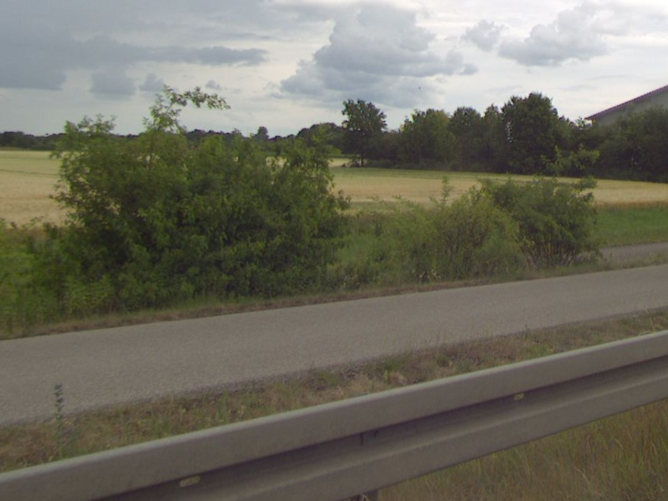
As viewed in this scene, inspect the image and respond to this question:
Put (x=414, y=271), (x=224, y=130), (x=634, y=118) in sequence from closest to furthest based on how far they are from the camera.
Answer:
(x=224, y=130)
(x=414, y=271)
(x=634, y=118)

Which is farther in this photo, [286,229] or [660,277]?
[660,277]

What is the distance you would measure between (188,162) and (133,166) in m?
0.77

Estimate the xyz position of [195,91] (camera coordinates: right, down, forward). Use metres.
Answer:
(-1.61, -1.81, 9.37)

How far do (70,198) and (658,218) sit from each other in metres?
24.5

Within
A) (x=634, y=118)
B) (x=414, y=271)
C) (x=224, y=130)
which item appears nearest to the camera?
(x=224, y=130)

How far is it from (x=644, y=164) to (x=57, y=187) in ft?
198

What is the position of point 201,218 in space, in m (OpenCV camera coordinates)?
(-1.62, -0.40, 10.02)

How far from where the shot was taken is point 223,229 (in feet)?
32.1

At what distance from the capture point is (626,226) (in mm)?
24243

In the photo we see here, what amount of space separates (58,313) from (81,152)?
6.28 ft

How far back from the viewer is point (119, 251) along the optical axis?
32.9 ft

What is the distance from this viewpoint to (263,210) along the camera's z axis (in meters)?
9.95

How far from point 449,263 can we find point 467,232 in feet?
2.10

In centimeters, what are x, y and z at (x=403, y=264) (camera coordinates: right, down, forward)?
(108, 21, 1206)

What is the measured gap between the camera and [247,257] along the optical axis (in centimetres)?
1007

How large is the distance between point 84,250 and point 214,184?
1857 millimetres

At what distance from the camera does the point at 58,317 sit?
27.8 feet

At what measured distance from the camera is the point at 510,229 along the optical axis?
11.9m

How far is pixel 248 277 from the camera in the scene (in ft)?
32.6

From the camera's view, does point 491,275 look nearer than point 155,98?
No

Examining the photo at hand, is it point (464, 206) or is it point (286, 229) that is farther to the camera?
point (464, 206)

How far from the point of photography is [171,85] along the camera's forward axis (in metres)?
9.20
